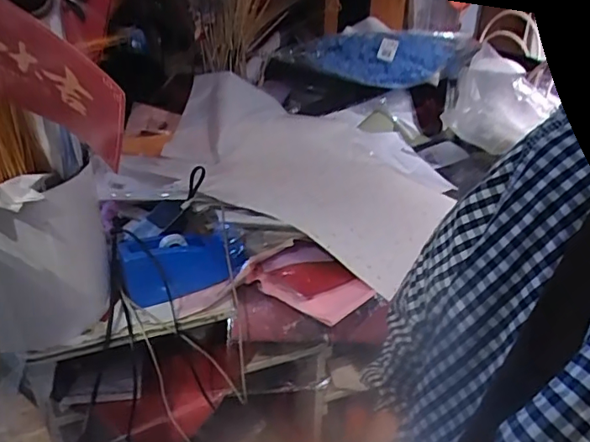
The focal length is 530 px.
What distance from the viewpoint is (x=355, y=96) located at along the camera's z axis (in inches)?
55.97

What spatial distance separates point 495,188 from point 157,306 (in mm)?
725

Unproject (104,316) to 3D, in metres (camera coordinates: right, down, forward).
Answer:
(-0.315, 0.158, 0.870)

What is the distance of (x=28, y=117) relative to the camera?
63.3 centimetres

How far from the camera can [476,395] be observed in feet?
0.88

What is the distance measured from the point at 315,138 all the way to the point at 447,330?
1086 mm

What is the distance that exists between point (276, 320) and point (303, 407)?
350mm

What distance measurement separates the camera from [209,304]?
2.881 ft

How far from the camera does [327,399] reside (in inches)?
45.91

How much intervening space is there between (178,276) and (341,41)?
0.75m

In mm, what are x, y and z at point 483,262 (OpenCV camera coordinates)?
(93, 21, 260)

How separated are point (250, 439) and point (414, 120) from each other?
0.89 metres

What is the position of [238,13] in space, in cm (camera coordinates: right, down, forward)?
(-12.3, -44.9, 113.5)

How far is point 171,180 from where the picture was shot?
109.5 centimetres

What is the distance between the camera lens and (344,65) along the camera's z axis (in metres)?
1.29

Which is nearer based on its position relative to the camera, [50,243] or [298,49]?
[50,243]

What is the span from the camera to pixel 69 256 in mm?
793

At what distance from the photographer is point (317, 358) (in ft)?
3.46

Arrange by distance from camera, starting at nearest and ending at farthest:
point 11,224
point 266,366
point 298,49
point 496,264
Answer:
point 496,264
point 11,224
point 266,366
point 298,49

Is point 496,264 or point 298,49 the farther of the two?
point 298,49

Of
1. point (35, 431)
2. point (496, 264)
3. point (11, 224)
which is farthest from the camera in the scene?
point (35, 431)

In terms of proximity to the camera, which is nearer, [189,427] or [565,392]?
[565,392]

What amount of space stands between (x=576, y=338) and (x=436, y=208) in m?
0.91
